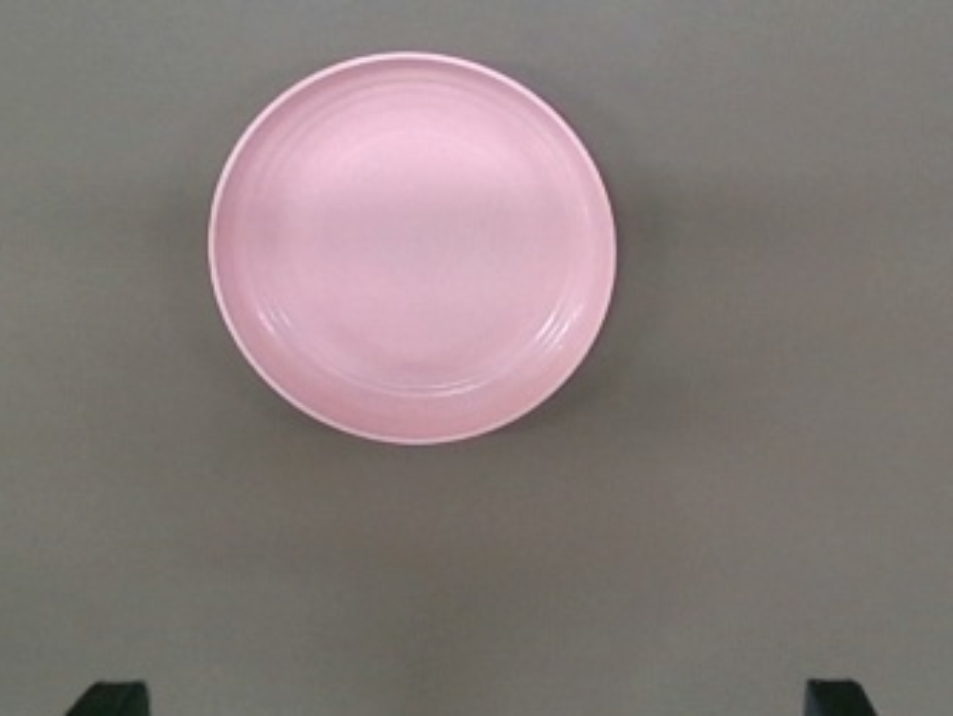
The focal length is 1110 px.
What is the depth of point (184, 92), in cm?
54.2
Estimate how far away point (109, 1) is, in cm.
52.8
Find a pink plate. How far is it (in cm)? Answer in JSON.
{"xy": [412, 243], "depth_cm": 56.6}
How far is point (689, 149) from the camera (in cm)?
56.1
